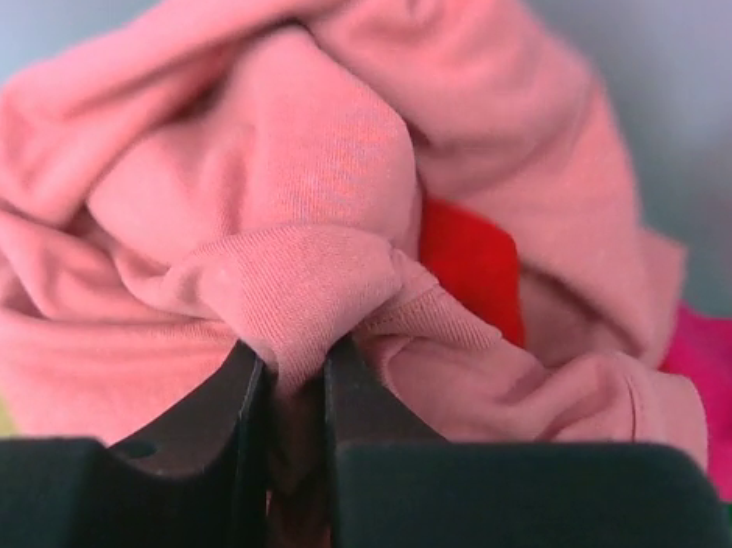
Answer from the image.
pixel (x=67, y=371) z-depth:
16.1 cm
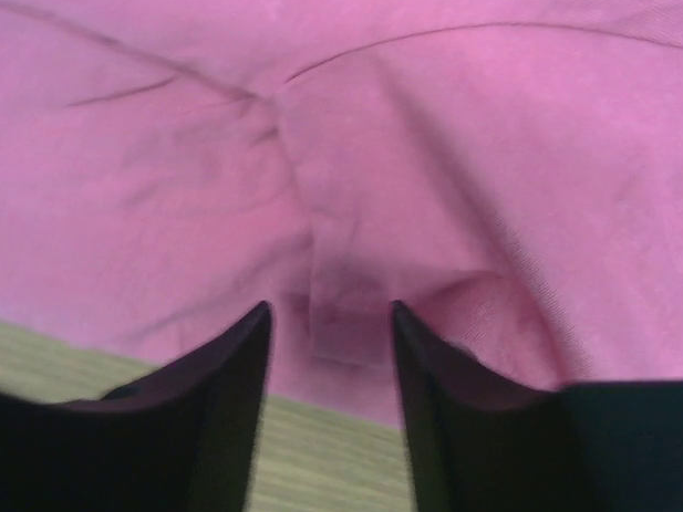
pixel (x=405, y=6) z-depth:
13.3 cm
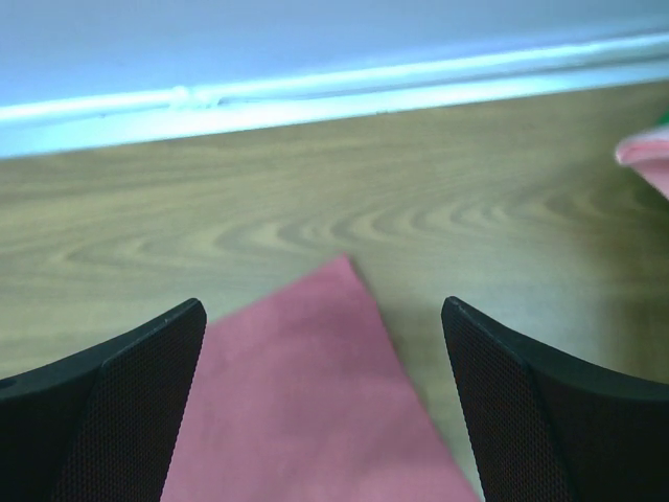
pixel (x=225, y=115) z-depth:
23.9 cm
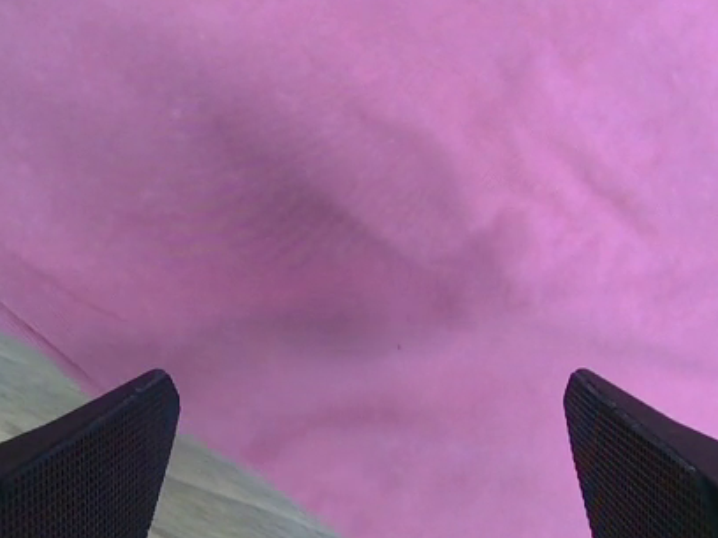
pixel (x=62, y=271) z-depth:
17.6 cm
